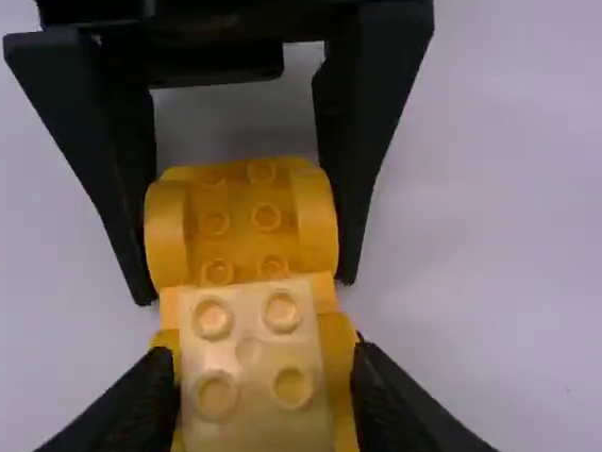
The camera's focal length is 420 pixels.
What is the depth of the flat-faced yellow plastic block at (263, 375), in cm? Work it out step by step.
Physical size ~ 3.4 cm
Endpoints: (181, 382), (323, 370)
Size in the image = sqrt((323 - 181)**2 + (382 - 370)**2) = 143 px
Distance = focal length * physical size / size in the image = 420 * 3.4 / 143 = 10.0 cm
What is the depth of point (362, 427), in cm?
8.6
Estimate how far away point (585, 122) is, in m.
0.172
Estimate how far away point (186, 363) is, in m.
0.100
